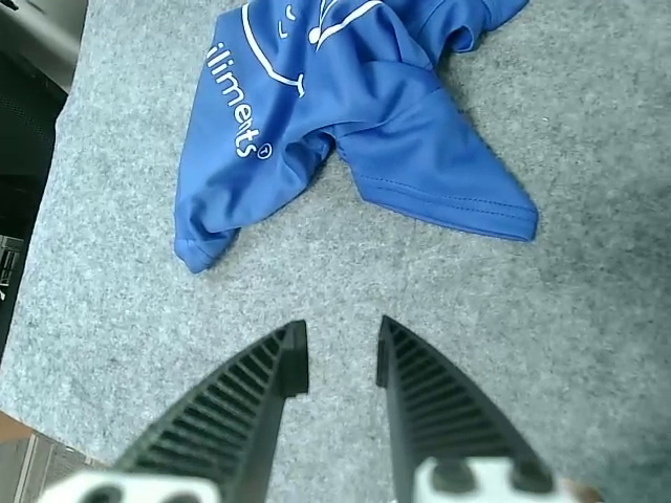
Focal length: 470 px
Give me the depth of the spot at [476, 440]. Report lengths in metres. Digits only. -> 0.086
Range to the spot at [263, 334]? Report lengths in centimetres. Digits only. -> 32.7
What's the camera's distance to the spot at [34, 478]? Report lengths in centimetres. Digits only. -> 137.9
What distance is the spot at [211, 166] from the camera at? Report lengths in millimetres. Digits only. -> 330
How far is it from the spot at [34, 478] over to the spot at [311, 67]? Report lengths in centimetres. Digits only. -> 159.6
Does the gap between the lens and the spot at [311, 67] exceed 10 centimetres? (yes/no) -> yes
